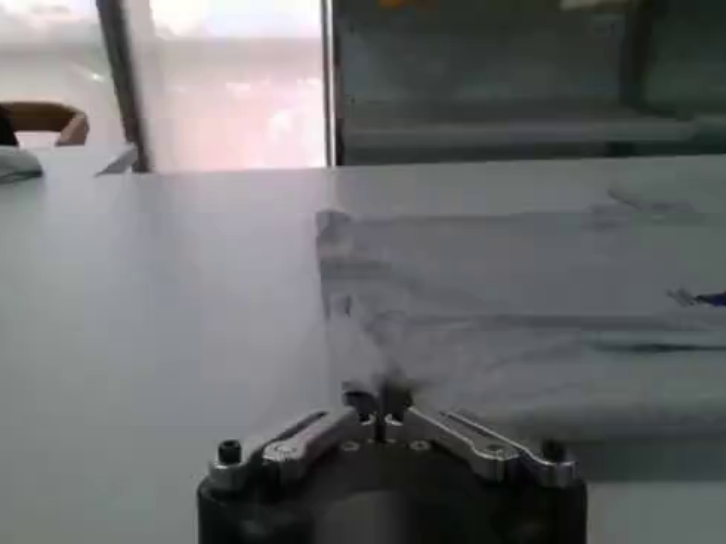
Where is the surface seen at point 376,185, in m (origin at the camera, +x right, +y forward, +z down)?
(0.016, 0.611, -0.108)

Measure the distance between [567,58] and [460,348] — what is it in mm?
1540

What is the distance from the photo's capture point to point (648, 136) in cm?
125.8

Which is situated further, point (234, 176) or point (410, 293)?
point (234, 176)

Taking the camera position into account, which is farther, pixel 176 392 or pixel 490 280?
pixel 490 280

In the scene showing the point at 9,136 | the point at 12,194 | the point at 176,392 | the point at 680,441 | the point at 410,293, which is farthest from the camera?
the point at 9,136

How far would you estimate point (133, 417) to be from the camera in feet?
0.835

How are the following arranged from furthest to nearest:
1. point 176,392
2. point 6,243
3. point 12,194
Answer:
1. point 12,194
2. point 6,243
3. point 176,392

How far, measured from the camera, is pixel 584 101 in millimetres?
1524

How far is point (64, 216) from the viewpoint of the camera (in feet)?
1.726

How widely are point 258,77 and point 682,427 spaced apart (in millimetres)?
1670

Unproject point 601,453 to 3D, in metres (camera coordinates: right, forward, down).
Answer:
(0.108, 0.223, 0.082)

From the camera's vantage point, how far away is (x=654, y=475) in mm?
224

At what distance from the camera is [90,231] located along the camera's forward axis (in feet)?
1.596

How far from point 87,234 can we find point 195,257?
140 millimetres

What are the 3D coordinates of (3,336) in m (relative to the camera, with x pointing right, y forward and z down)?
(-0.245, 0.321, 0.044)

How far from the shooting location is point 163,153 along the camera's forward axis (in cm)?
175.8

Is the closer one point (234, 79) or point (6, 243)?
point (6, 243)

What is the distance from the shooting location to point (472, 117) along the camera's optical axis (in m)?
1.320

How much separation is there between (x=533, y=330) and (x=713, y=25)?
136.5 centimetres

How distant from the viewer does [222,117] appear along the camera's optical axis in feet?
5.601

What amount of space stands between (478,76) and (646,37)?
490 mm

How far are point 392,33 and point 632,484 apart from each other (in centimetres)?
145.6
